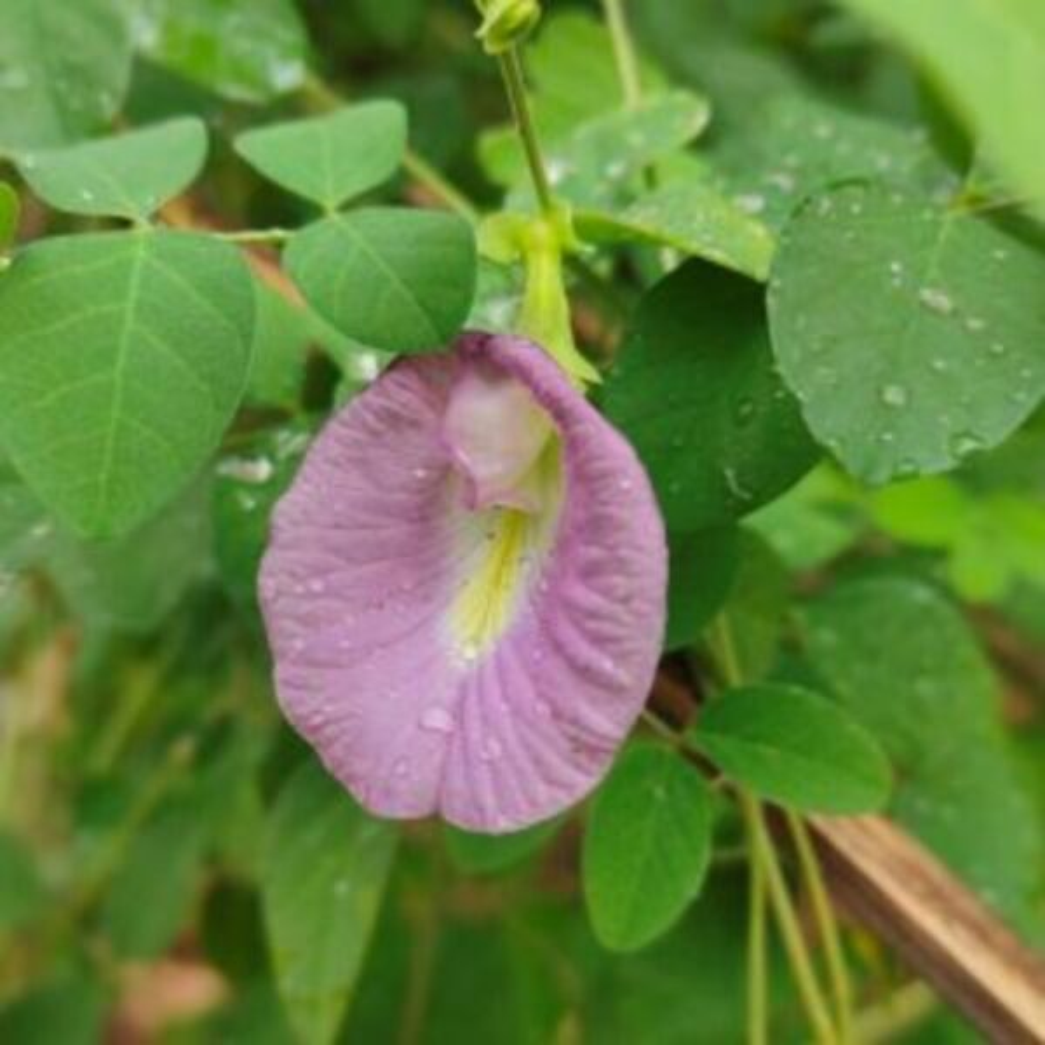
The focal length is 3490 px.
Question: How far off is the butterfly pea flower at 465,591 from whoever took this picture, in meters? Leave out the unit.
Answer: 0.300

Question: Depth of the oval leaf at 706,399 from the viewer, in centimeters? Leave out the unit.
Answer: 31.7

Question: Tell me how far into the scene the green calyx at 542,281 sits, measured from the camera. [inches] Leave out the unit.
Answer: 12.2

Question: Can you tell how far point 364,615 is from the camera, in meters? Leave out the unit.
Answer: 0.297

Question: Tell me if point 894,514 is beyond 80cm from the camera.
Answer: No

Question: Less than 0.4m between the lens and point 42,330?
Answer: Yes

